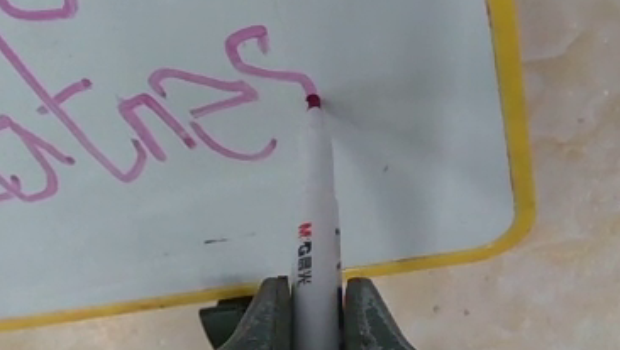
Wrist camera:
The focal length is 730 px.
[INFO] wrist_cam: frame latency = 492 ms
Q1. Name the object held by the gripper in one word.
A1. Marker

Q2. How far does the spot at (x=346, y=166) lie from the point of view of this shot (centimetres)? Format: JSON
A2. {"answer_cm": 19.7}

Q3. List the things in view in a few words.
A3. Whiteboard, marker, handwriting, gripper fingers, tan surface

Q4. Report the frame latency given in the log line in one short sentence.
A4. The frame latency is 492 ms.

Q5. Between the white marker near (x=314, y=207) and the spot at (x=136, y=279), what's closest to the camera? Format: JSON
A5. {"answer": "white marker near (x=314, y=207)"}

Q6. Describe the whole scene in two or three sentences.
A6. A gripper with dark fingers holds a white marker with its reddish tip against a whiteboard. Pinkish-purple handwriting runs across the board, which has a yellow border. The board lies on a tan, mottled surface.

